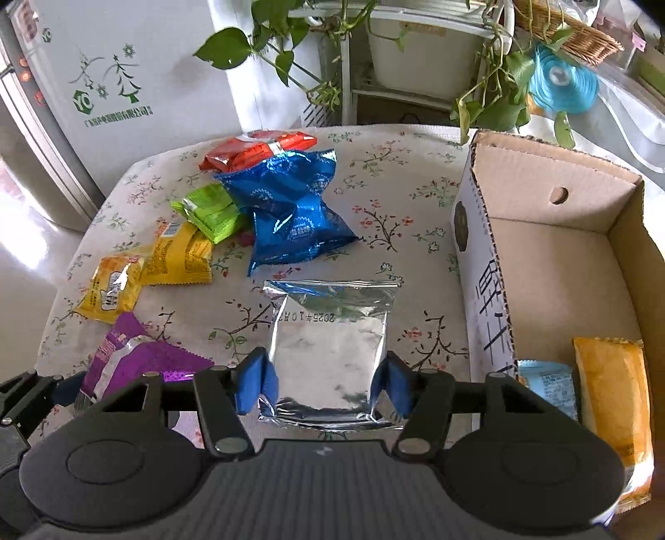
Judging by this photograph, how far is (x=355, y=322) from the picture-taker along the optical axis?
12.6 centimetres

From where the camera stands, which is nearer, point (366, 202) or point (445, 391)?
point (445, 391)

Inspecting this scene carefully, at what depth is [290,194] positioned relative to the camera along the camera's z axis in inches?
7.76

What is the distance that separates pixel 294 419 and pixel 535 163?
0.228 meters

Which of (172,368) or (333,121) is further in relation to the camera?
(333,121)

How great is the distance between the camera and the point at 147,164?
35.6 centimetres

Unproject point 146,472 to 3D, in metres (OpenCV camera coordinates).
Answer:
(-0.033, 0.035, 0.043)

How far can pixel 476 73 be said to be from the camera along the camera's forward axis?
395 mm

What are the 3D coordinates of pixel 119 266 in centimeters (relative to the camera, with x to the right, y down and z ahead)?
(-17.7, -1.5, 22.8)

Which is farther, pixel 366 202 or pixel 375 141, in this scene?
pixel 375 141

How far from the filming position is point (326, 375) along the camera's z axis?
0.119 m

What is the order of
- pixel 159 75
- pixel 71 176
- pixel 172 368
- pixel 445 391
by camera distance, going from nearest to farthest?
pixel 445 391 → pixel 172 368 → pixel 159 75 → pixel 71 176

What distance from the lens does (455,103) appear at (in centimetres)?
27.5

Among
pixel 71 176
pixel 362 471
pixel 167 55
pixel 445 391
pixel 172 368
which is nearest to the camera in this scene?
pixel 362 471

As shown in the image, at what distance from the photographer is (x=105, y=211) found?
310 millimetres

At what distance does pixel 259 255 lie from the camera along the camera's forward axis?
8.53 inches

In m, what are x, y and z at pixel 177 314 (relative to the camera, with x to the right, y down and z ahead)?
(-0.111, 0.023, 0.218)

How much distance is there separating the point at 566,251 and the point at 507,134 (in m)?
0.121

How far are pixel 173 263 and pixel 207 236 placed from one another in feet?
0.116

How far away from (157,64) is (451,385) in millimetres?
437

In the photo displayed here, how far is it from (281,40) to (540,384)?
47.6 centimetres

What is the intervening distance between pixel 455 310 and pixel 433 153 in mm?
202

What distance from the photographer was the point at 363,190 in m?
0.280
